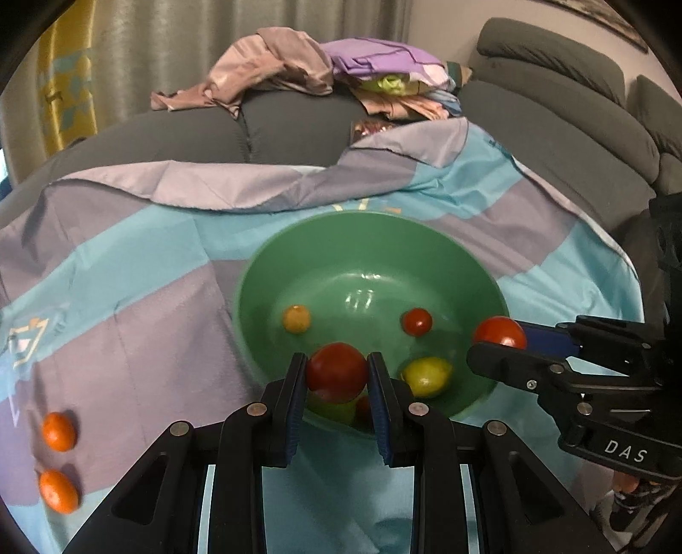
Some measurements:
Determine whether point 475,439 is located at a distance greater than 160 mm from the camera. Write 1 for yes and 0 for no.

0

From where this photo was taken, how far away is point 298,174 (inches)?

Seen from the camera, point 298,174 lies at a depth of 15.8 in.

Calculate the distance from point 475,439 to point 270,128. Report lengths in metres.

The distance from point 475,439 to point 270,128 is 0.539 m.

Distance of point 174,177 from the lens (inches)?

From the viewpoint of this photo, point 174,177 is 13.3 in away.

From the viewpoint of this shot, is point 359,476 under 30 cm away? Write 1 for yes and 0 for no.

1

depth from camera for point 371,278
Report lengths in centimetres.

Point 371,278 sits 27.5 cm from the camera.

